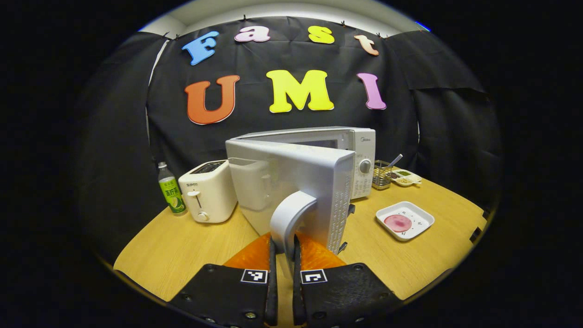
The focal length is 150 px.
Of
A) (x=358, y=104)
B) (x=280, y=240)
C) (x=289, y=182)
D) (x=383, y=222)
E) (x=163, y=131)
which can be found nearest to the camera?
(x=280, y=240)

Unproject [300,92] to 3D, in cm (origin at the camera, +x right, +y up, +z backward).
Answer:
(4.8, 42.5, -69.1)

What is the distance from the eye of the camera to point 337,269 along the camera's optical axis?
62 millimetres

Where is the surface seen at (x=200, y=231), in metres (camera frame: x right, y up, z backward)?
(-0.242, -0.203, -0.303)

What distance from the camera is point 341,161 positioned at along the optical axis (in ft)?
0.350

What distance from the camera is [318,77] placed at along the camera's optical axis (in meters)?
0.685

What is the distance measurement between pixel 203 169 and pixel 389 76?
1.192 m

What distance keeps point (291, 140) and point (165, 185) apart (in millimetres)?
409

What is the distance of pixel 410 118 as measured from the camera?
0.728 metres

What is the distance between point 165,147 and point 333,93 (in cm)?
96.7

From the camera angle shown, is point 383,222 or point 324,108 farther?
point 324,108

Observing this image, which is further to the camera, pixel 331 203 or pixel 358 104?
pixel 358 104

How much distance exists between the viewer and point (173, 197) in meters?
0.345

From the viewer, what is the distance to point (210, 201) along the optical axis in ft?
1.073

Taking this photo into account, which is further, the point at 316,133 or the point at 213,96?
the point at 213,96

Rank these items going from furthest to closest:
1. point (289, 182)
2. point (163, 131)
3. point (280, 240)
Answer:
point (163, 131) → point (289, 182) → point (280, 240)

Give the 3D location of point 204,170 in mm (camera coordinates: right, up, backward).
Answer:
(-248, -21, -372)

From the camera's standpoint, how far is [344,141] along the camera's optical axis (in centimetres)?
38.4

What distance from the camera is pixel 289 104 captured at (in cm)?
69.6

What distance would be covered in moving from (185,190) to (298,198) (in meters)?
0.339

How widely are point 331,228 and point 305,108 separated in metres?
0.705

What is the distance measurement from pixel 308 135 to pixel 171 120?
70.9cm

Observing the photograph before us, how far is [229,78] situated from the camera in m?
0.595
